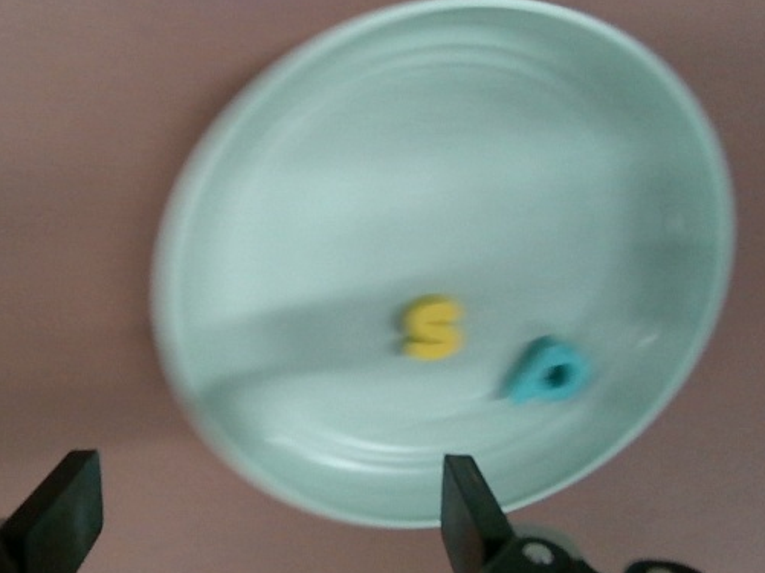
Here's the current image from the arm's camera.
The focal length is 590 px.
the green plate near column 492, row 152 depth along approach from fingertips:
5.3cm.
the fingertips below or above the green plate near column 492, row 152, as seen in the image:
Below.
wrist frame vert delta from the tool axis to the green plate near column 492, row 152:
9.0cm up.
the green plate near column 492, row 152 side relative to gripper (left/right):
Right.
